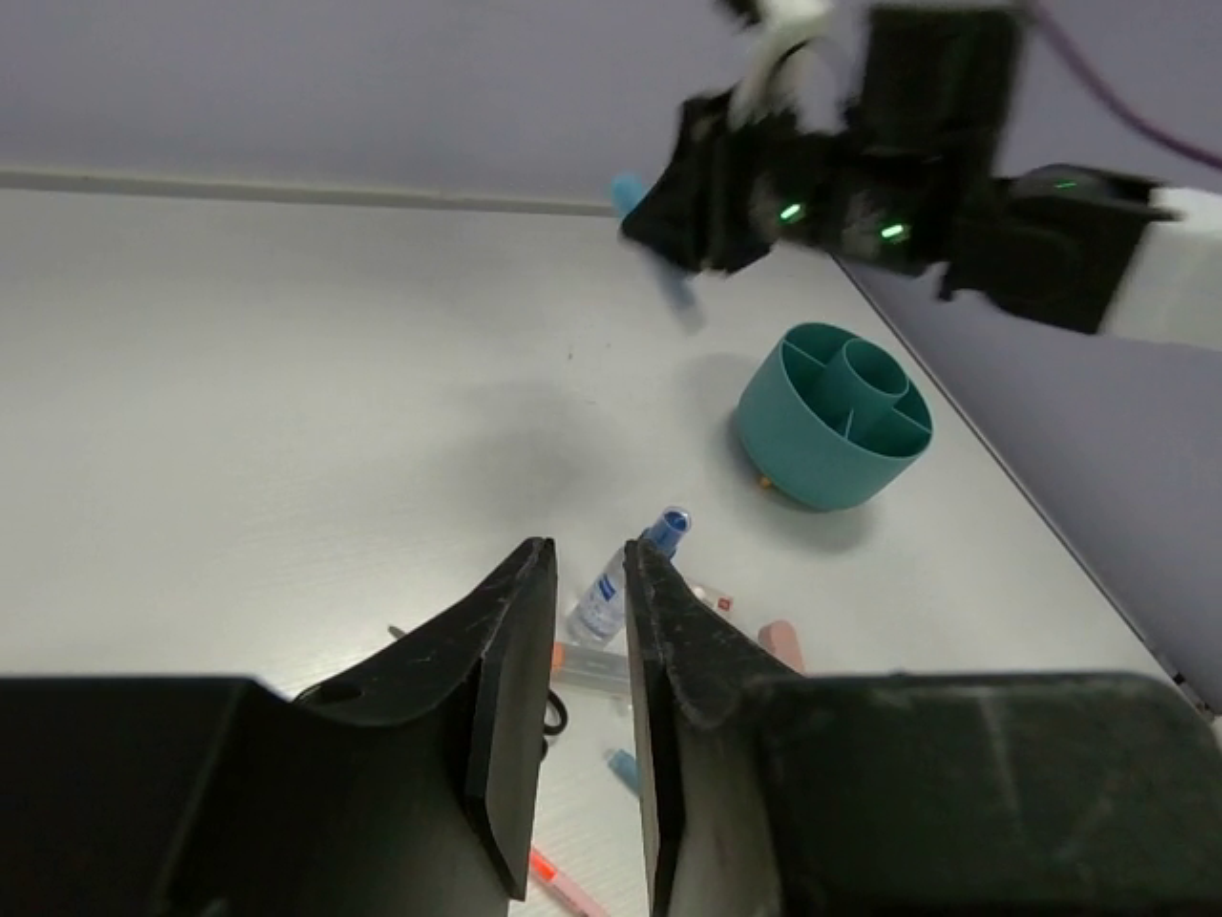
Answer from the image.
Input: If the blue-capped bottle near (596, 619) were moved to the other side of the short round teal organiser cup, which way would it travel in the picture, right or left? Format: JSON
Output: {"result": "right"}
Input: Suppose the frame gets spun around a half turn. Would the short round teal organiser cup then be to the right or left of the blue-capped bottle near (596, 619)? Format: JSON
Output: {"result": "left"}
